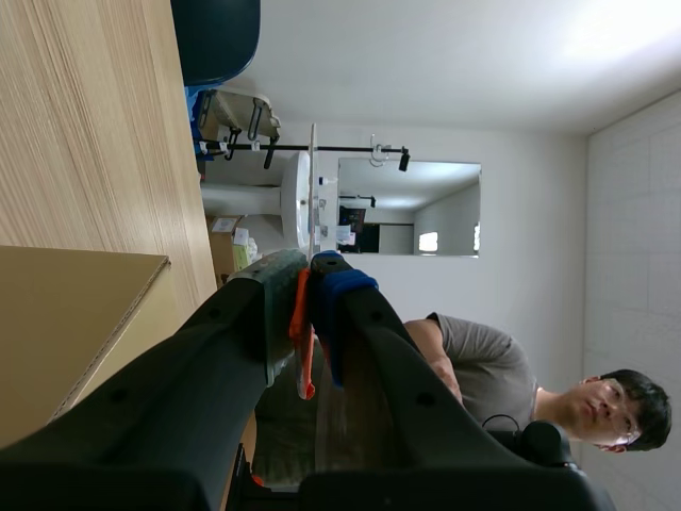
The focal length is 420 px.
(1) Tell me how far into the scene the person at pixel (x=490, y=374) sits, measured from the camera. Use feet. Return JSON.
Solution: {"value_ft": 3}
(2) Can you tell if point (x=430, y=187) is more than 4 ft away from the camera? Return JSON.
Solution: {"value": true}
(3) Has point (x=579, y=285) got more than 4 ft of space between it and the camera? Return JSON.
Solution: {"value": true}
